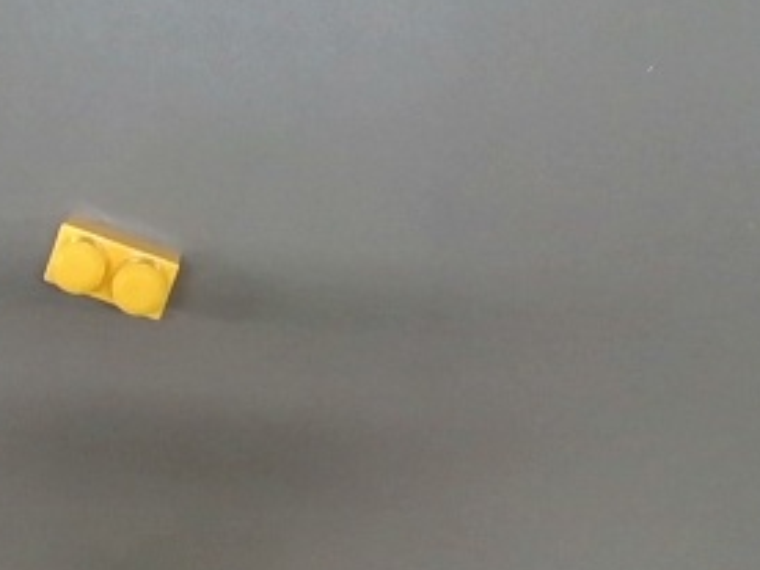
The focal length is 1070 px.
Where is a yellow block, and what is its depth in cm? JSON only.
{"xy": [97, 260], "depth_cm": 52.8}
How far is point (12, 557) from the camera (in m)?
0.60
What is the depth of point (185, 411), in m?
0.59
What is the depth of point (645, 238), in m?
0.58
